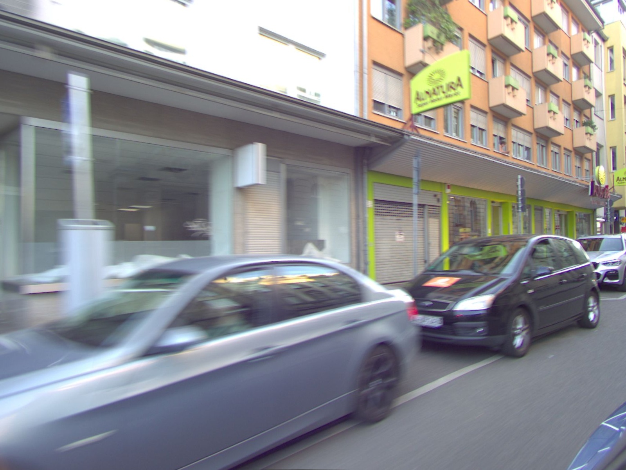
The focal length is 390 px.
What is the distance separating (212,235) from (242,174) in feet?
5.62

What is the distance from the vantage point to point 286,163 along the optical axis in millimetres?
9521

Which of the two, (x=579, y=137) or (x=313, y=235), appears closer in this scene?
(x=313, y=235)

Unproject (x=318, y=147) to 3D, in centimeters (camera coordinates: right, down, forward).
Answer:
(14, -218, 999)

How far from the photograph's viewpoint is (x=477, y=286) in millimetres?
5105

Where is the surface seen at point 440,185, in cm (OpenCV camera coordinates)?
(450, -168, 1383)

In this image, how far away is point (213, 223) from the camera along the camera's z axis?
7.88 meters

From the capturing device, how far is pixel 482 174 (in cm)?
1406

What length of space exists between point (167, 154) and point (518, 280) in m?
7.00

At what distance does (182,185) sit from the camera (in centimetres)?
1305

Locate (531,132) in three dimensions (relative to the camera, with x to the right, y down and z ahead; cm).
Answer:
(1093, -496, 1971)

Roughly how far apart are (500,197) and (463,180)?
3998mm

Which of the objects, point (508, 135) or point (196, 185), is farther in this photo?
point (508, 135)

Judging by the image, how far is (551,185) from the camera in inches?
708

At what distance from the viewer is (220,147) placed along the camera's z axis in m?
8.09

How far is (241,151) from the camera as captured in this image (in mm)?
8114

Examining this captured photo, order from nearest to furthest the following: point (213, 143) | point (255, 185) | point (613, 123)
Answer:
point (213, 143) < point (255, 185) < point (613, 123)

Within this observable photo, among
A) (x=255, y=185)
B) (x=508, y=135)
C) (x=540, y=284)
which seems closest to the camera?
(x=540, y=284)

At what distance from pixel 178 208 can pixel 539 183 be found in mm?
16690

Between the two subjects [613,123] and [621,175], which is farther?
[613,123]

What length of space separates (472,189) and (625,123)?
72.8 ft

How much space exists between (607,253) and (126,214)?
23027 millimetres

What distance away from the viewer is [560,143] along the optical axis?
22.4m
